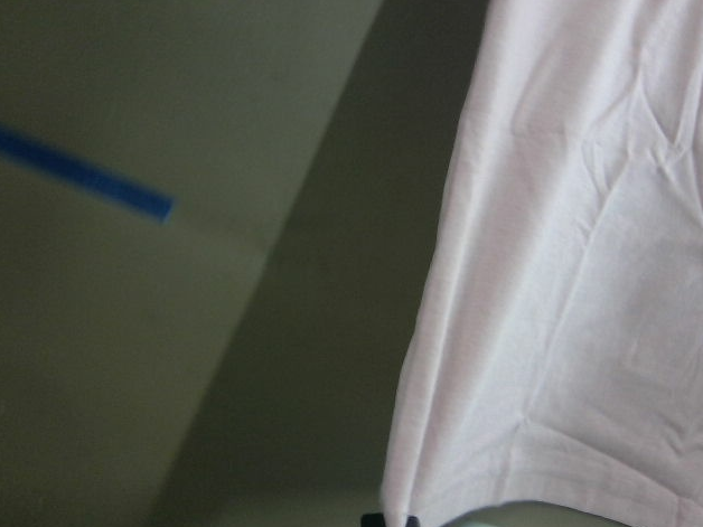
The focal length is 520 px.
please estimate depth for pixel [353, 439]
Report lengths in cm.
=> 23.5 centimeters
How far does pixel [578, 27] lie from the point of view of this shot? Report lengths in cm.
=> 20.3 centimeters
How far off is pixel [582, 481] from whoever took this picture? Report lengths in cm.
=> 25.3 centimeters
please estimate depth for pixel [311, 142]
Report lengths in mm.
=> 206 millimeters
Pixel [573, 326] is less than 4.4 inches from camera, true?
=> no
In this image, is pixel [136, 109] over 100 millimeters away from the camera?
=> yes
